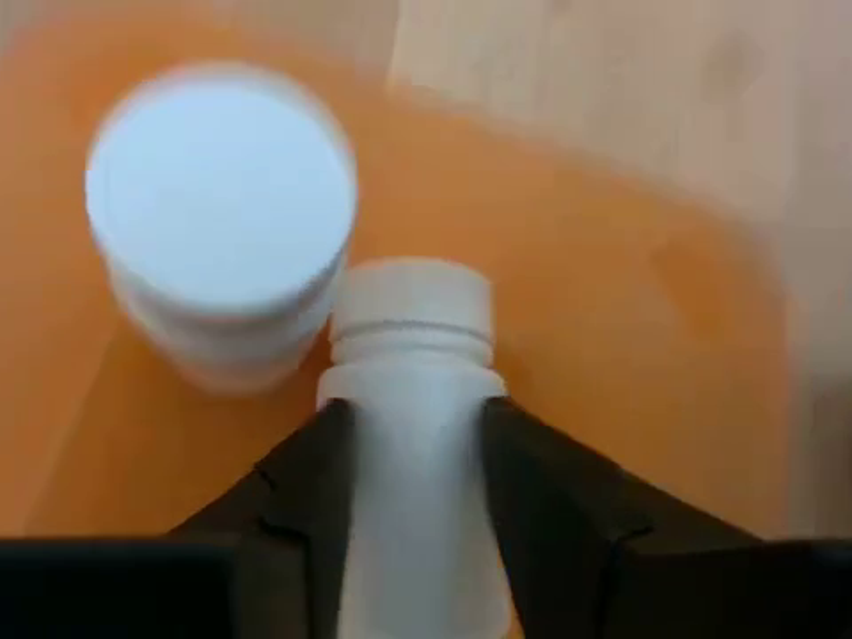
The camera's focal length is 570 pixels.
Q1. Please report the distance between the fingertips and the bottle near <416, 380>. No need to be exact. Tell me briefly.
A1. The separation between the fingertips and the bottle near <416, 380> measures 2 centimeters.

